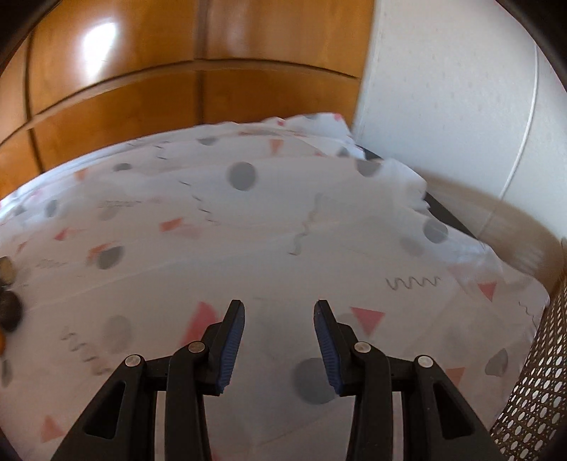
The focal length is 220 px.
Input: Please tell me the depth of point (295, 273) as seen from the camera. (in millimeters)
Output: 172 millimeters
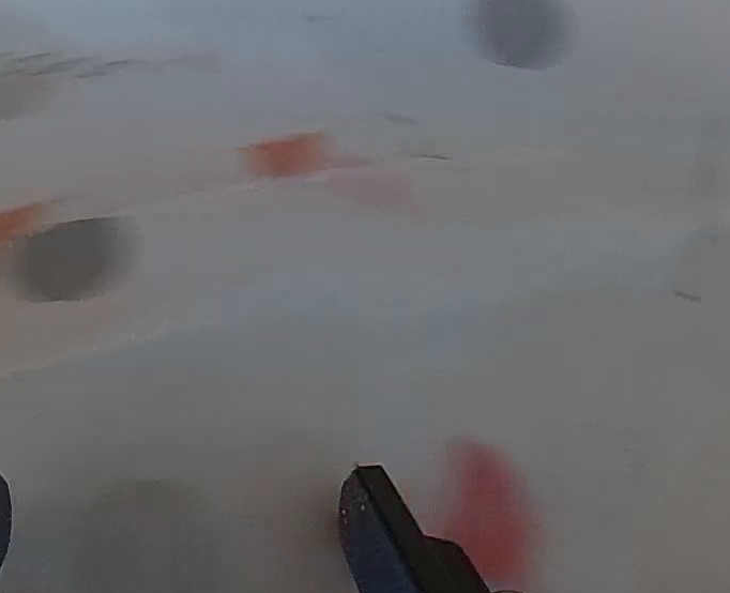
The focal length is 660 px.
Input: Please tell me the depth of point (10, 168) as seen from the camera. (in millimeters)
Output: 170 millimeters
